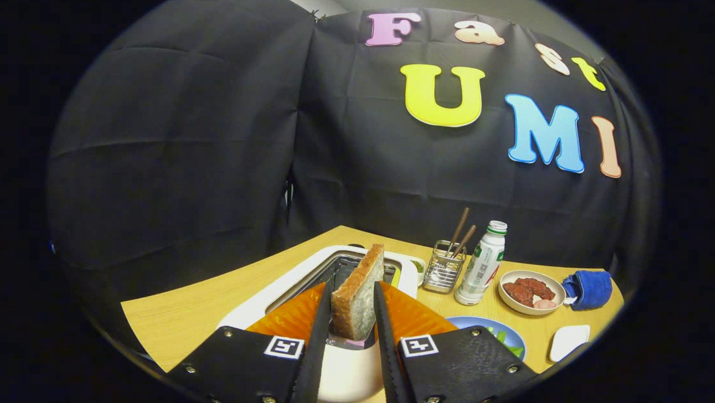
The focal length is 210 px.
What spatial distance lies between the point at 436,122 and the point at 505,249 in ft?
1.80

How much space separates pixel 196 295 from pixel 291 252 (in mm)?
300

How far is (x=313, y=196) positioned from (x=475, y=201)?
584 mm

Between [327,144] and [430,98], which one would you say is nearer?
[430,98]

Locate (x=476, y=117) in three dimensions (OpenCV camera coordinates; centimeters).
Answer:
(39.8, -31.5, 54.8)

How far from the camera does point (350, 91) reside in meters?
0.68

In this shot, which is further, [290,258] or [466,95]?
[466,95]

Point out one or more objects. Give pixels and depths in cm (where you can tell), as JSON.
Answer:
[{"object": "blue plate", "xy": [513, 337]}, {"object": "small white dish", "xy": [569, 341]}, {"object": "blue cloth", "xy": [591, 289]}, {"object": "wooden table", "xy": [194, 316]}, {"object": "white bottle", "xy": [483, 264], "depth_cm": 29.9}, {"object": "white toaster", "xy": [286, 281], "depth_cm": 16.1}]

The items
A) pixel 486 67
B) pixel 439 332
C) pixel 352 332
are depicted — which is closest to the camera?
pixel 439 332

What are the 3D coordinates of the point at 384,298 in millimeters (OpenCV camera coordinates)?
(17, 70, 116)

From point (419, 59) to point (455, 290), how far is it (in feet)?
2.85

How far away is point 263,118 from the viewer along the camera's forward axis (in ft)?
2.05

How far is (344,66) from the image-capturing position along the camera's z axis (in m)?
0.67

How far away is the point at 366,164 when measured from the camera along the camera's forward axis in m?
0.70

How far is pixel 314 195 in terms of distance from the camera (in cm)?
79.0

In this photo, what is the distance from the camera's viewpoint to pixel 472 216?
0.60 metres

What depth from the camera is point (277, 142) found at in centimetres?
70.5

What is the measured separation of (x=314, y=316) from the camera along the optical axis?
94 mm
